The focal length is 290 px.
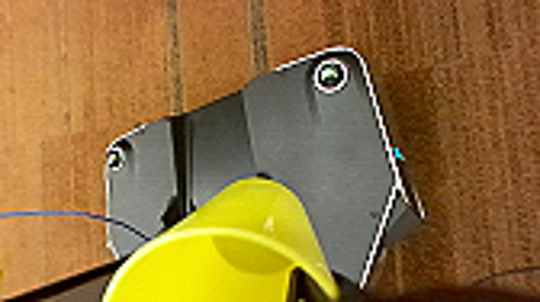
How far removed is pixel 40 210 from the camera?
1317mm

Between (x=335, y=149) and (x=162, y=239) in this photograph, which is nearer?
(x=162, y=239)

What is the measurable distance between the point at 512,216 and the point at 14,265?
76.01 inches

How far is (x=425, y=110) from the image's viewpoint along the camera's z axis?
26.16 inches

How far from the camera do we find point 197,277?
0.143m

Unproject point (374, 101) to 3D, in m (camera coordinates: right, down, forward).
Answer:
(0.161, -0.077, 0.446)

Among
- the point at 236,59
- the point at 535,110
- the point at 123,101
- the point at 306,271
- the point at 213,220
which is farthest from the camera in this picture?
the point at 123,101

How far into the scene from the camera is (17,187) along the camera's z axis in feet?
4.523

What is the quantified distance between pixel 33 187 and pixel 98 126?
515mm

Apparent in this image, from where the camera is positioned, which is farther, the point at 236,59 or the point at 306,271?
the point at 236,59

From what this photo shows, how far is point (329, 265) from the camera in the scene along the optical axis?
452mm

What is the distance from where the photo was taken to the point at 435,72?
658 mm

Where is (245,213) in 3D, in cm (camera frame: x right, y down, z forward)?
(-1.1, 2.9, 13.2)

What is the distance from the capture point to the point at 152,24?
102.5 centimetres

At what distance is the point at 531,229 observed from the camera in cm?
58.3

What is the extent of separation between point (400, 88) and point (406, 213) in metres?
0.377

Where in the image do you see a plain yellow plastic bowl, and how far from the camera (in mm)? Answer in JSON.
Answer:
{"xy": [226, 248], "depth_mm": 159}

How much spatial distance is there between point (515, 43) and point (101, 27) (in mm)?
1319
